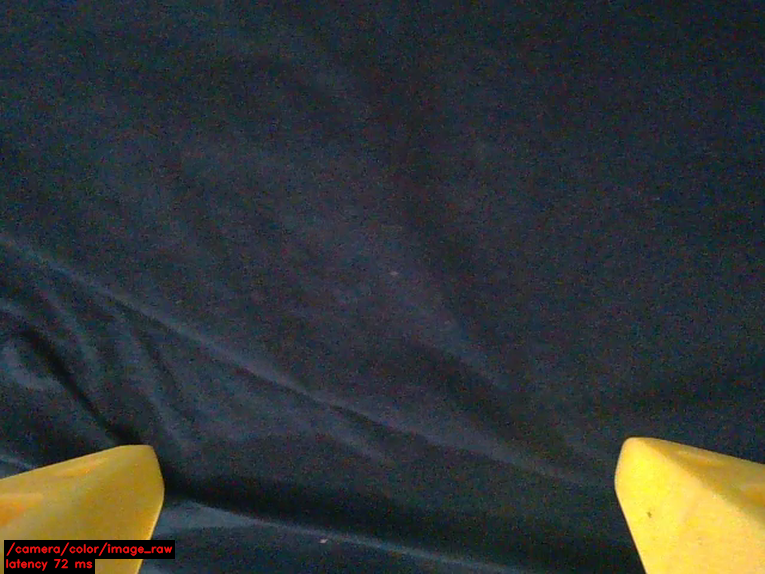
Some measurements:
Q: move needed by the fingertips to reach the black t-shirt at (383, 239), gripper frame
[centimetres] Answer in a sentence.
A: It's 0.1 cm left, 1.7 cm up and 8.7 cm forward.
